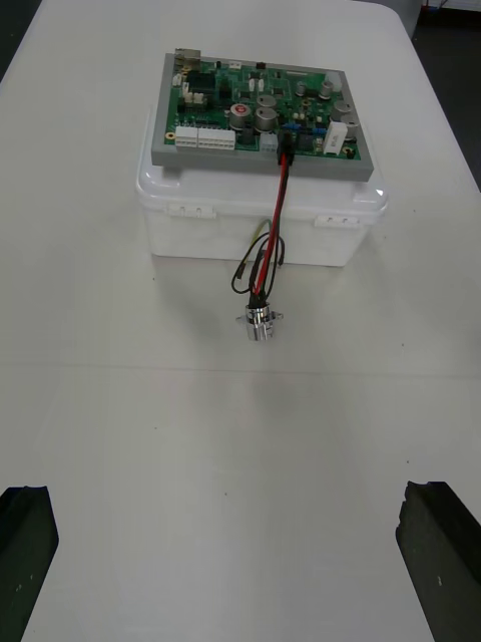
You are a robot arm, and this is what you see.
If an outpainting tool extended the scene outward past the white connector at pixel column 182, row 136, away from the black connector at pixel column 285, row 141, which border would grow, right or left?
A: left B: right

A

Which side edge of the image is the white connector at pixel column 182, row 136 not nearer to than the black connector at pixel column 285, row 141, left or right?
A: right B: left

A

